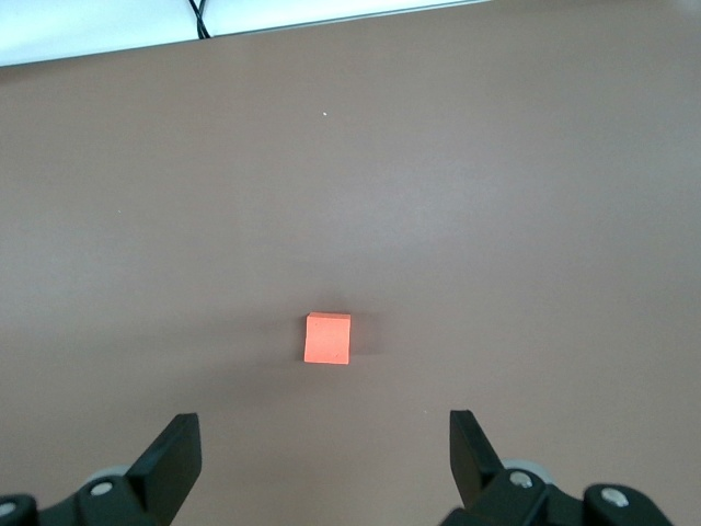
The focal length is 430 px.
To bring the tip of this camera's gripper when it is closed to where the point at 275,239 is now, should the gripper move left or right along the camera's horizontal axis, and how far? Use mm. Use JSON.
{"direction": "left", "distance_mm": 105}

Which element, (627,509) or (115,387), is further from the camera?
(115,387)

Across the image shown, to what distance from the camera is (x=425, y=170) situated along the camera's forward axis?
62.8 cm

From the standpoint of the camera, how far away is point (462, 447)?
0.130 metres

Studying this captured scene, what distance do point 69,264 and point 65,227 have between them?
0.056 metres

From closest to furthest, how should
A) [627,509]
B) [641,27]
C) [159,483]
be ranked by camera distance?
1. [627,509]
2. [159,483]
3. [641,27]

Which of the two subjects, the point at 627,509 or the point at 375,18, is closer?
the point at 627,509

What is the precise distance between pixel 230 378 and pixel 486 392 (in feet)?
1.268

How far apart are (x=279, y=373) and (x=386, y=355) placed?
16.2 centimetres

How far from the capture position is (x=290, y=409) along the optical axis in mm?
637

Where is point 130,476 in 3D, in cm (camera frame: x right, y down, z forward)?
(-6.0, 5.7, 11.3)

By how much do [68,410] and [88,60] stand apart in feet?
1.726

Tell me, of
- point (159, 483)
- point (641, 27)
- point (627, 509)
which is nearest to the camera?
point (627, 509)

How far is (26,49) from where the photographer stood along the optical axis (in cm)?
61.3

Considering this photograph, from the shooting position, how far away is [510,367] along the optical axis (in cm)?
63.6

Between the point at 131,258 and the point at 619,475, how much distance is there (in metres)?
0.804

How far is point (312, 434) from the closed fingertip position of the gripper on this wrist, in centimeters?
51.5

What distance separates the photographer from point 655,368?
0.635 m

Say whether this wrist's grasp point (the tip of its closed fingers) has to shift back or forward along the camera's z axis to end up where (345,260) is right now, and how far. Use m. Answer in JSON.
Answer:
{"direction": "forward", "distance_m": 0.472}

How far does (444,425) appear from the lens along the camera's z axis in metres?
0.636

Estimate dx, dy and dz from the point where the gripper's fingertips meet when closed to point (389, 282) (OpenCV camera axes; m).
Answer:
(0.065, -0.034, 0.472)

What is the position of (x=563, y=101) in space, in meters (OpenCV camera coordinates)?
(0.312, -0.242, 0.623)

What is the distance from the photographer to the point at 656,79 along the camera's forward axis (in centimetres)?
62.0

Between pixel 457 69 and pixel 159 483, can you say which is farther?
pixel 457 69

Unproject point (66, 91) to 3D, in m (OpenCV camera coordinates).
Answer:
(-0.430, -0.260, 0.629)

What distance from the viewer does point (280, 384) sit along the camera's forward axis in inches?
25.09

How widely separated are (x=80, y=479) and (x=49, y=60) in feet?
2.063
